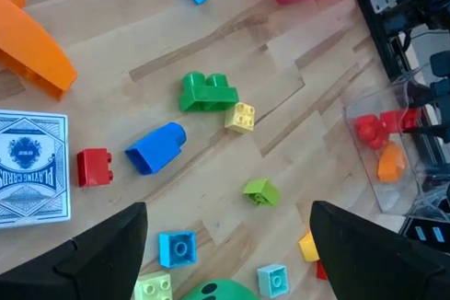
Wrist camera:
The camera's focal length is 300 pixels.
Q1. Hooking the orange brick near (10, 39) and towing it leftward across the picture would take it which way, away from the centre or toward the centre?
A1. away from the centre

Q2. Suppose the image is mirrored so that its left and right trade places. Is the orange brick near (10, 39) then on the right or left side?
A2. right

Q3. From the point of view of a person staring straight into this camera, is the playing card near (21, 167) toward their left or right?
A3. right

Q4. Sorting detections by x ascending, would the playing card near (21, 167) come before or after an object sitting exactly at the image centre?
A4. before

